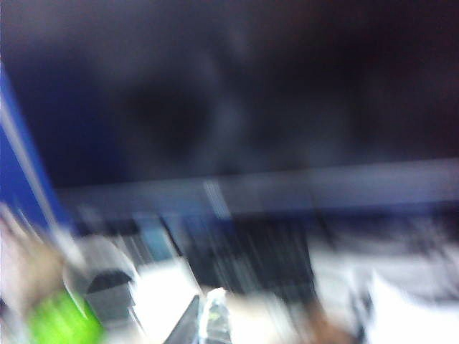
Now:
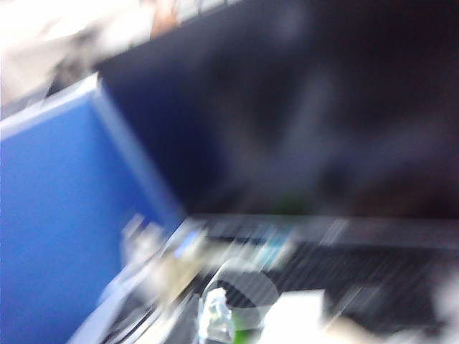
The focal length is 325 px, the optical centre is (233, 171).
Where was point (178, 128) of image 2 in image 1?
[66, 98]
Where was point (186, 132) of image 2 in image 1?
[74, 104]
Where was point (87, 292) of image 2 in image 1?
out of view
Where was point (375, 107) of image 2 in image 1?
[252, 79]
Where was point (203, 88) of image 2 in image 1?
[98, 52]
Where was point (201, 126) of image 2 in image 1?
[91, 96]
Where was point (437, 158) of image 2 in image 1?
[300, 130]
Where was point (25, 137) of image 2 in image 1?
out of view
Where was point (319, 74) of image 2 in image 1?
[207, 43]
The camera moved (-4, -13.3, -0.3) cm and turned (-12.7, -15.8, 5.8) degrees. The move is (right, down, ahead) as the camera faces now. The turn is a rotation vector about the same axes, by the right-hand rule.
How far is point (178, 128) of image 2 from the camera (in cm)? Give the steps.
Match in image 1: (66, 98)
Lens distortion: small
Corrected for the turn = (66, 98) rotated by (12.7, 15.8, -5.8) degrees = (151, 41)
Parallax in y = 41 - 128 = -87 px
Pixels from centre = 41 - 171 = -130 px
Depth = (focal length * move down - pixels from centre * move ahead) / parallax = (325 * (-13.3) - (-130) * (-0.3)) / (-87) = (-4322.5 - 39) / (-87) = -4361.5 / (-87) = 50.1 cm
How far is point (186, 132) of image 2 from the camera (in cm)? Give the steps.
Match in image 1: (74, 104)
Lens distortion: small
Corrected for the turn = (74, 104) rotated by (12.7, 15.8, -5.8) degrees = (159, 46)
Parallax in y = 46 - 132 = -86 px
Pixels from centre = 46 - 171 = -125 px
Depth = (focal length * move down - pixels from centre * move ahead) / parallax = (325 * (-13.3) - (-125) * (-0.3)) / (-86) = (-4322.5 - 37.5) / (-86) = -4360 / (-86) = 50.7 cm
